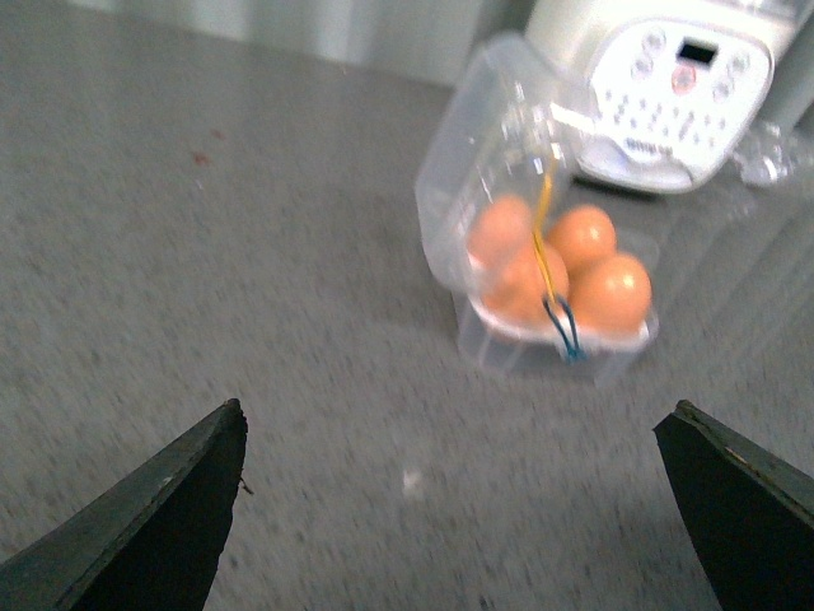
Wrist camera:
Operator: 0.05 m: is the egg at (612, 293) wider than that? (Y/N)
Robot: N
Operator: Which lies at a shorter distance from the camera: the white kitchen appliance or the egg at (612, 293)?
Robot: the egg
